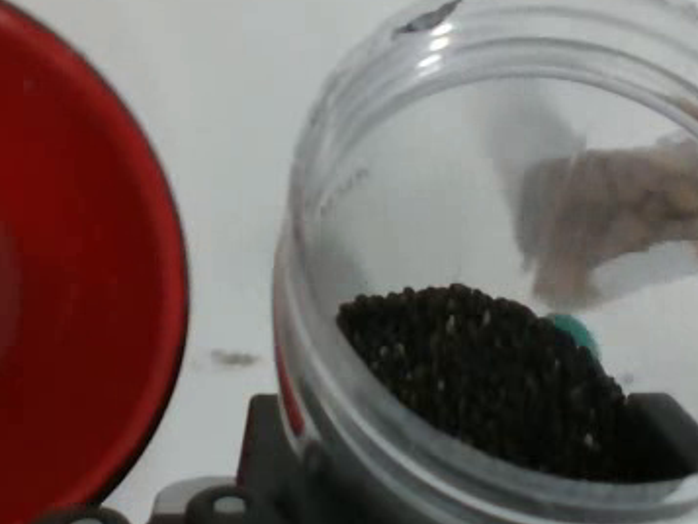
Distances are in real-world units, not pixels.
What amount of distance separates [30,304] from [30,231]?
0.072 ft

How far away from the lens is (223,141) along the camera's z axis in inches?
16.84

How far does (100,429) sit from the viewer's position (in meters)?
0.32

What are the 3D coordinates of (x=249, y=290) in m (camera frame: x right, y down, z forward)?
(-0.036, 0.010, 0.421)

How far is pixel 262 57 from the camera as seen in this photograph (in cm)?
44.6

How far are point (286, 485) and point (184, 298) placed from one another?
0.19 metres

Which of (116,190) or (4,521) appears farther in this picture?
(116,190)

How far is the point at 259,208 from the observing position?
1.415 feet

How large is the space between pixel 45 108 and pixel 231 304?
0.364 ft

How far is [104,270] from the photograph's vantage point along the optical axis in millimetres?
343

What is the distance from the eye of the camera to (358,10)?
47.9 centimetres

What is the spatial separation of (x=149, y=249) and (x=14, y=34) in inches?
2.71

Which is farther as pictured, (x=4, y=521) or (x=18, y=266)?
(x=18, y=266)

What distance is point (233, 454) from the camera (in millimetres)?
403

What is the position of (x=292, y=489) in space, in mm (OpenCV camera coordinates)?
(-7, 30, 152)

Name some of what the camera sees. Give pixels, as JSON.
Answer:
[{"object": "black grains", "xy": [491, 376]}]

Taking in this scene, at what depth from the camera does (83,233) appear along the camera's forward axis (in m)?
0.35
